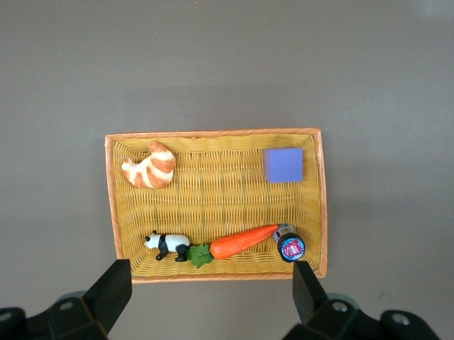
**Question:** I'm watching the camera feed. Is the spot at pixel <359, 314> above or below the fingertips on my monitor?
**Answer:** below

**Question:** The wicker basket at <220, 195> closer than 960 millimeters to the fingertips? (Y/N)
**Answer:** Y

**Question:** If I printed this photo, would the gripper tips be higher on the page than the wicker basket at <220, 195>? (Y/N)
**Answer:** N

